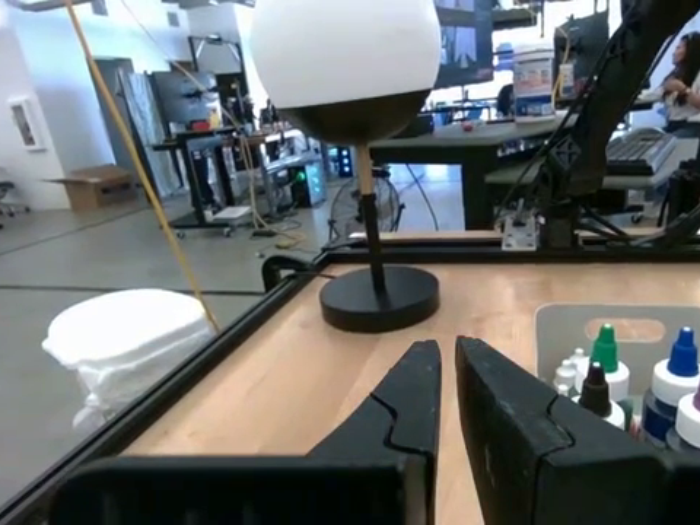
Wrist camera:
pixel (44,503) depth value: 35.4 centimeters.
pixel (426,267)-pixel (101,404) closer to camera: Pixel (426,267).
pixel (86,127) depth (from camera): 606.1 centimeters.
